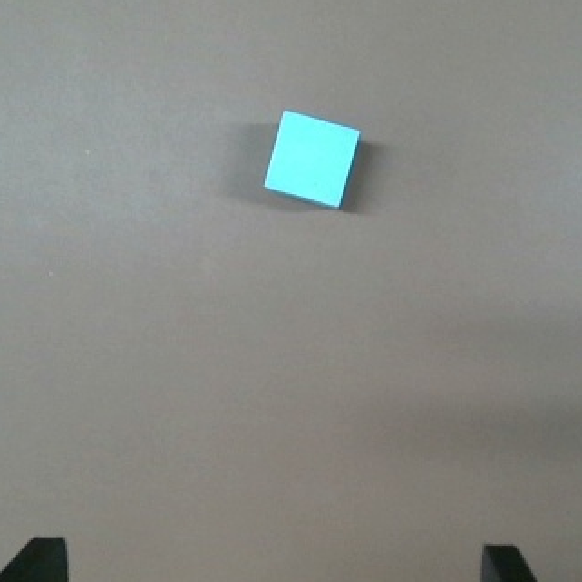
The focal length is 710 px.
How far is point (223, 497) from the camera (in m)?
0.624
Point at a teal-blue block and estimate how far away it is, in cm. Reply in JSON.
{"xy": [310, 162], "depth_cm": 52.8}
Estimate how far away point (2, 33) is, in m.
0.575
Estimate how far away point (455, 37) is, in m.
0.575
